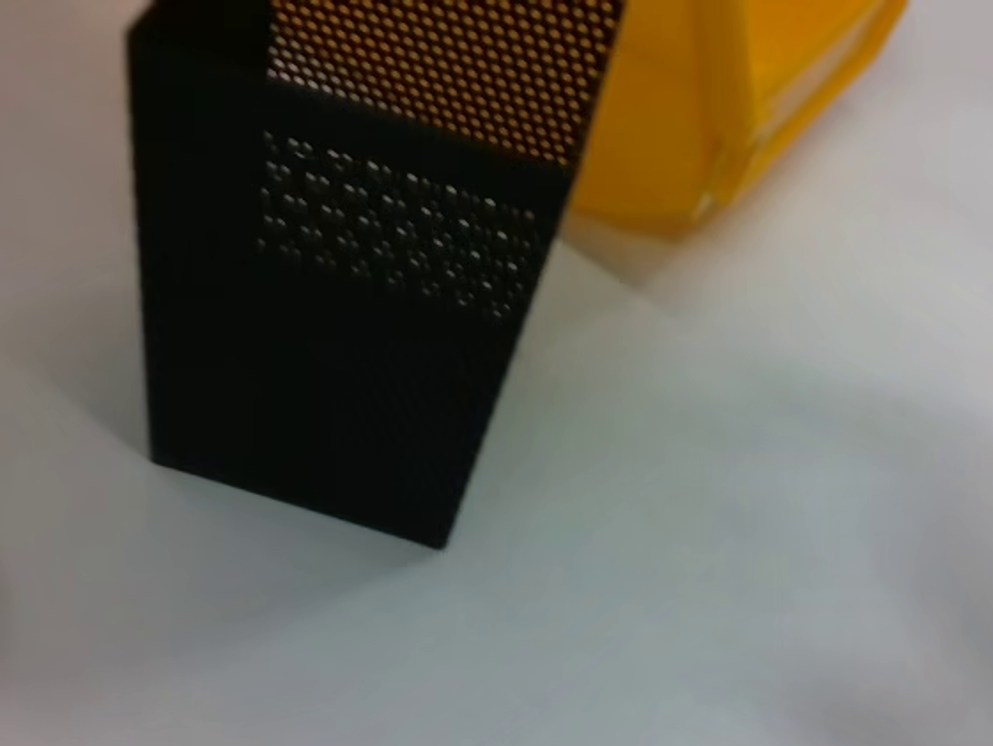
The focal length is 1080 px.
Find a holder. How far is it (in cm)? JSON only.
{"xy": [363, 302], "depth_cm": 19.5}
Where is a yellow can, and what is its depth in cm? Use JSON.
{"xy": [733, 107], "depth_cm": 27.0}
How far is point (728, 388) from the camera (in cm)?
30.1
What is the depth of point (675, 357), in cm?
30.4
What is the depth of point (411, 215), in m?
0.18
